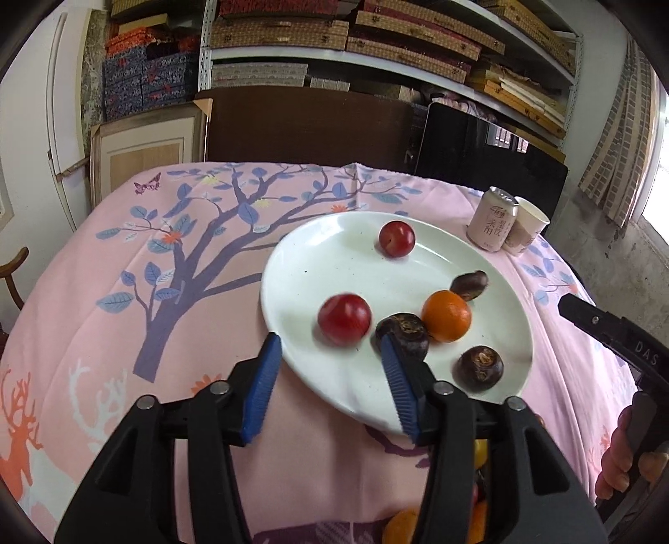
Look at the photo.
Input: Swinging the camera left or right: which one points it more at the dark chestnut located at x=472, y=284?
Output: right
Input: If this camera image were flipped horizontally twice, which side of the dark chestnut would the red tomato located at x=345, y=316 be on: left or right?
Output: left
